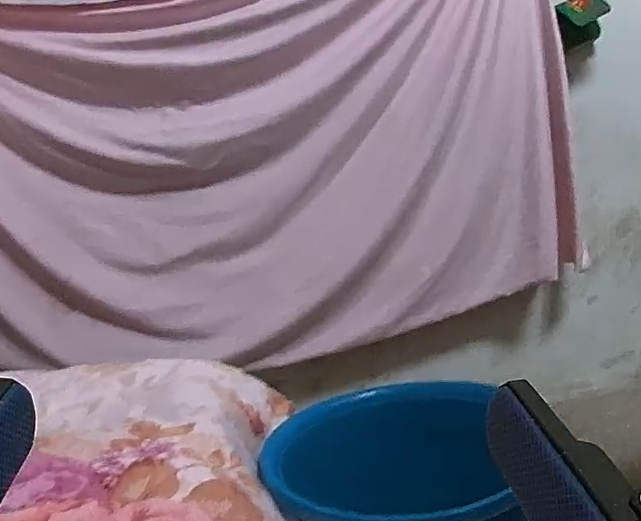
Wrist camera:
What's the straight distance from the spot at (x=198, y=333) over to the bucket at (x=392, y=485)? 76.1 centimetres.
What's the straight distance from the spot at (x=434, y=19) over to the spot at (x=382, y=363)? 87.5 centimetres.
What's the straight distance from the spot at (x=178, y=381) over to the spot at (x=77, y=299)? 82.5 centimetres.
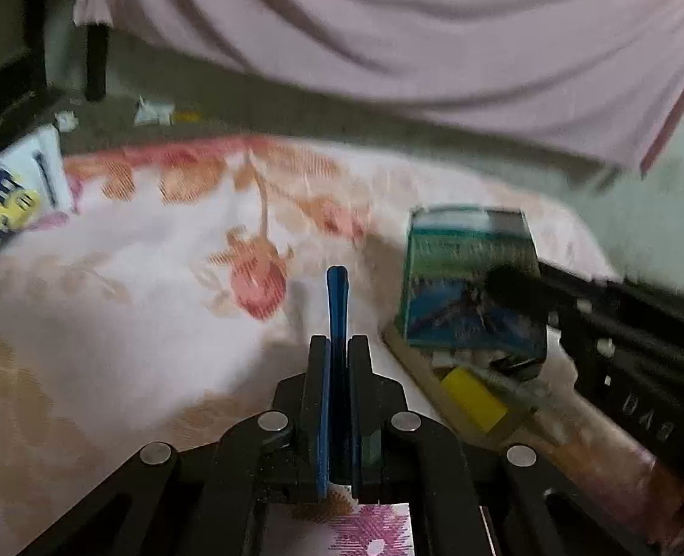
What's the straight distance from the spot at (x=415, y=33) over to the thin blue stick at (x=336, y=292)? 86.5 centimetres.
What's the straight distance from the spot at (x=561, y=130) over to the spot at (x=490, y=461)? 112.5 centimetres.
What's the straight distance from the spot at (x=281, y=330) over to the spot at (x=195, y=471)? 7.6 centimetres.
